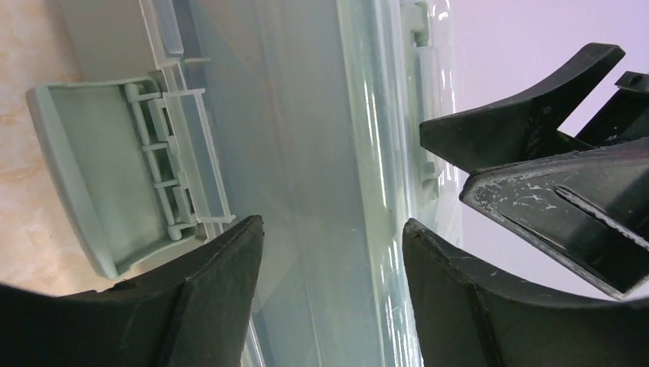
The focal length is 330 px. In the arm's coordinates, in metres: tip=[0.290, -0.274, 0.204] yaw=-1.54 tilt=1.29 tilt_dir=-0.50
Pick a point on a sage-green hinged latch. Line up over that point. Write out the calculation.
Sage-green hinged latch: pixel (107, 184)
Where the gripper would land: (289, 225)
Gap right in the image ~ -0.059 m
Gap up in the image ~ 0.018 m
Image right, in the arm's axes = (cos(yaw), sin(yaw)) = (cos(-1.54), sin(-1.54)) = (0.031, -1.000)
Image up, in the arm's axes = (-sin(yaw), cos(yaw)) = (1.000, 0.031)
Move = gap right * image right + gap up * image up = -0.059 * (0.031, -1.000) + 0.018 * (1.000, 0.031) = (0.016, 0.060) m
Goal = tip + move = (0.290, -0.274) + (0.016, 0.060) = (0.306, -0.214) m
Length of the move = sqrt(0.016**2 + 0.060**2) = 0.062 m
Lined up to begin with (within 0.02 m)? 0.062 >= 0.02, so no
